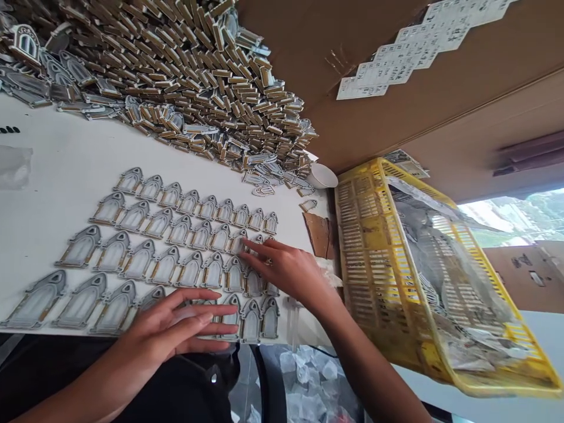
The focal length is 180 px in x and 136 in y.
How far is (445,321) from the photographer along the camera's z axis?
36.7 cm

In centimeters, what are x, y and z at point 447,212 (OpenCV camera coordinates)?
(46.2, 0.2, 70.6)

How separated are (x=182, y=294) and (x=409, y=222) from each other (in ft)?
2.87

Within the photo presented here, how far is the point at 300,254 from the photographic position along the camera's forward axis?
12.57 inches

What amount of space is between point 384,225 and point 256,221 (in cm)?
27.9

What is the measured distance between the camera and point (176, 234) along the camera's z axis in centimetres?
28.2

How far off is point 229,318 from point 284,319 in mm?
112

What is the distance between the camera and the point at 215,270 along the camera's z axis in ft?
0.98

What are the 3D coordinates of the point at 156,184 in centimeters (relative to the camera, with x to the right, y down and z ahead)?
(-23.0, -6.8, 29.6)

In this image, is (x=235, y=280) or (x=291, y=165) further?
(x=291, y=165)

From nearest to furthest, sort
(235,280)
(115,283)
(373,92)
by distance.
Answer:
(115,283)
(235,280)
(373,92)

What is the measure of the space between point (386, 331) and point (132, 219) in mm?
509

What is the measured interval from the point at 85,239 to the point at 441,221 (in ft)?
3.23

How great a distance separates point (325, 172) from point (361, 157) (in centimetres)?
10.2

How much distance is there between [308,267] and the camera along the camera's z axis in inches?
12.04

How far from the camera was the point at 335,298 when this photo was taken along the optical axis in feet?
0.98

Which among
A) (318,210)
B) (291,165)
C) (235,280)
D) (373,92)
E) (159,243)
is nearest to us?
(159,243)

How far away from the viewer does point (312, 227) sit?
535mm

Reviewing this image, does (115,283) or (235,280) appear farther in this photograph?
(235,280)

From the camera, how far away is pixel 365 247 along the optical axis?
19.51 inches

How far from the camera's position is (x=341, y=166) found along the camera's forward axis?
67.7 cm

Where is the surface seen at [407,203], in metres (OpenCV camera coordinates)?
(0.443, -0.043, 0.852)

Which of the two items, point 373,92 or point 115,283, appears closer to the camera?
point 115,283
